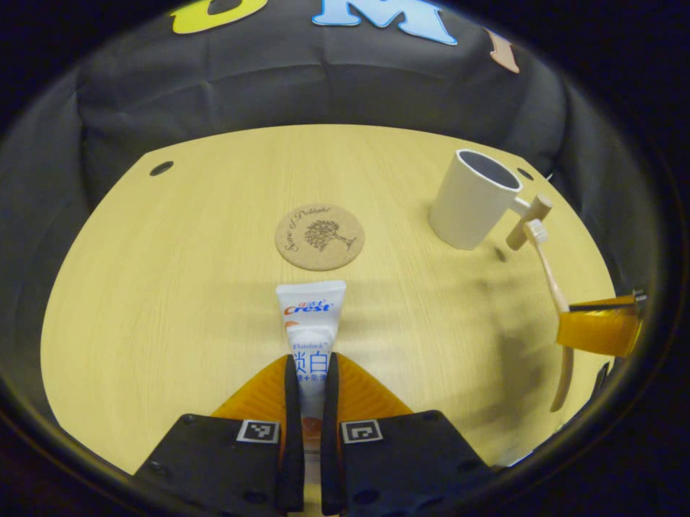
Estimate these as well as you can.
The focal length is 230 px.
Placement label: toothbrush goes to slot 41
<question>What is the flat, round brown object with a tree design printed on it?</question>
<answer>A coaster</answer>
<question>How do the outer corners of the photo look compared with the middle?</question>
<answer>The corners are black, while the middle is much brighter.</answer>
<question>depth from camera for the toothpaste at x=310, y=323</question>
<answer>146 millimeters.</answer>
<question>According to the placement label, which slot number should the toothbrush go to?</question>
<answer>Slot 41</answer>
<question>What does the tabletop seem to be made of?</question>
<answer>It seems to be made of light-colored wood or a wood-look laminate.</answer>
